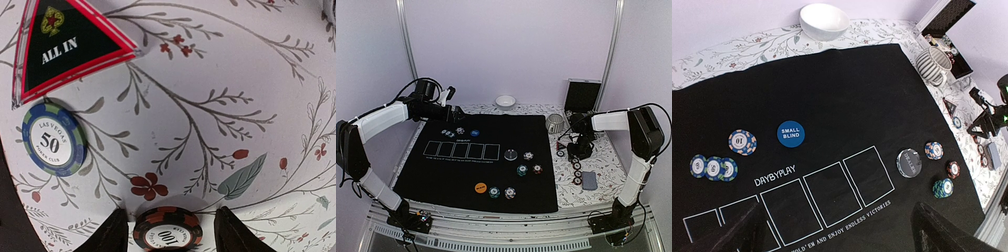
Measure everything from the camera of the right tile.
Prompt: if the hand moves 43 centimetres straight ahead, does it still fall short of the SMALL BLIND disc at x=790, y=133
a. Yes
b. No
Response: b

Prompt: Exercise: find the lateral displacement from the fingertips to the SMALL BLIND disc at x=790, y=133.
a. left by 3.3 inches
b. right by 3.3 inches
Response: a

